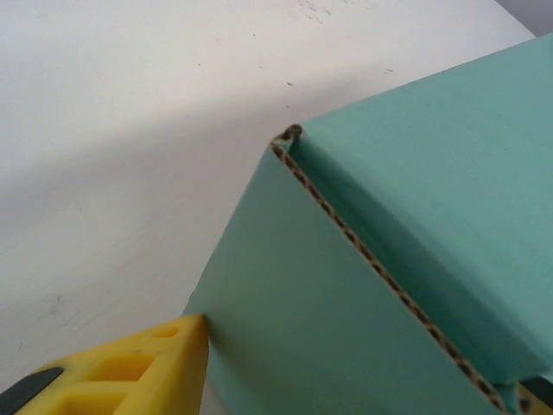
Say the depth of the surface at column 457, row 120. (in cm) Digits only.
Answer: 7.5
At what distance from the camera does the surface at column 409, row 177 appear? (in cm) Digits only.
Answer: 6.0
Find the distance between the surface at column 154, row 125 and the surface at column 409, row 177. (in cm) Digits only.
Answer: 12.9
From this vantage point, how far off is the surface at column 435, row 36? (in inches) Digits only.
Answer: 13.0
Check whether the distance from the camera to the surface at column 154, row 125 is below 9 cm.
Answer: No.
